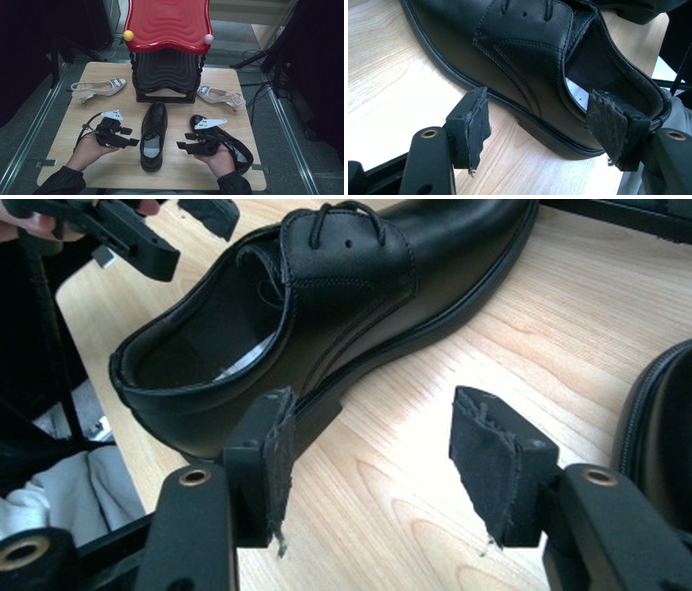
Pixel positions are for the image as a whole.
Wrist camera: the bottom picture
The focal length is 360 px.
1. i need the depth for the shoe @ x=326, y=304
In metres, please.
The shoe @ x=326, y=304 lies at roughly 0.163 m from the camera.
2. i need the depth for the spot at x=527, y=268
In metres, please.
The spot at x=527, y=268 lies at roughly 0.238 m from the camera.
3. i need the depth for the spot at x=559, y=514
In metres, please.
The spot at x=559, y=514 lies at roughly 0.068 m from the camera.
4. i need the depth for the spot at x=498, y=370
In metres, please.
The spot at x=498, y=370 lies at roughly 0.210 m from the camera.
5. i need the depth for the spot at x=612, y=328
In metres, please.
The spot at x=612, y=328 lies at roughly 0.200 m from the camera.
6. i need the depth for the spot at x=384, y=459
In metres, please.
The spot at x=384, y=459 lies at roughly 0.206 m from the camera.
